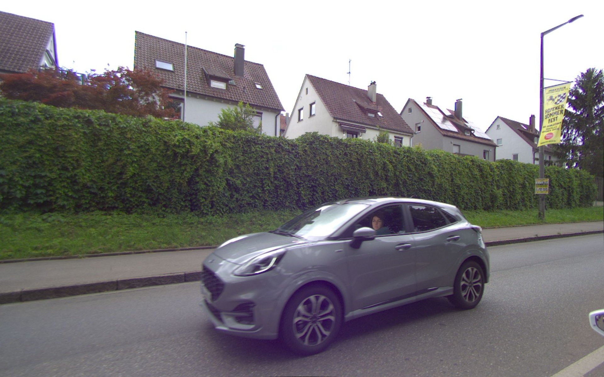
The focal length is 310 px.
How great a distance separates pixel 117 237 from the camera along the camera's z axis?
26.0 feet

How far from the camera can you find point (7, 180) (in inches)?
315

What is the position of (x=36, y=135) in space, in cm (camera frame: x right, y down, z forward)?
(-731, -144, 844)

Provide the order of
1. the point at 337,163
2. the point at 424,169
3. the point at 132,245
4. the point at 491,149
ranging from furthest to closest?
the point at 491,149 → the point at 424,169 → the point at 337,163 → the point at 132,245

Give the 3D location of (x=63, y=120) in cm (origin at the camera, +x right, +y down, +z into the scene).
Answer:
(-676, -189, 869)

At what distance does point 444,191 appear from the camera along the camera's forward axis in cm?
1650

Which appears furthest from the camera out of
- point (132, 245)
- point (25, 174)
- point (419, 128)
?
point (419, 128)

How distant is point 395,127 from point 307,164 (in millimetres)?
20587

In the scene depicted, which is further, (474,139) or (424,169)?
(474,139)

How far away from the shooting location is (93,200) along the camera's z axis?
9174mm

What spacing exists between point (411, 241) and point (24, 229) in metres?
8.66

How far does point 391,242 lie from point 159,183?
8171 mm

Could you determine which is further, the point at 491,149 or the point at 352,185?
the point at 491,149

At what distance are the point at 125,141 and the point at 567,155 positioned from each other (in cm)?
4310

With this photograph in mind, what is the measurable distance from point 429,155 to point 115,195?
14110 mm

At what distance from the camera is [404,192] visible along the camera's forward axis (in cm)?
1517

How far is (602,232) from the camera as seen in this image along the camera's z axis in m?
14.1

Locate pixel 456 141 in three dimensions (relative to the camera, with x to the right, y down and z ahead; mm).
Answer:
(17581, -5445, 35682)

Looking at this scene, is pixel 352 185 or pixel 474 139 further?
pixel 474 139

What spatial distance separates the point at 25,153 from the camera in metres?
8.28

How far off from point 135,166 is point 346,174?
317 inches

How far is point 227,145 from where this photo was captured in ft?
35.9

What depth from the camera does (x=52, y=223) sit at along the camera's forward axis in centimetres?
792
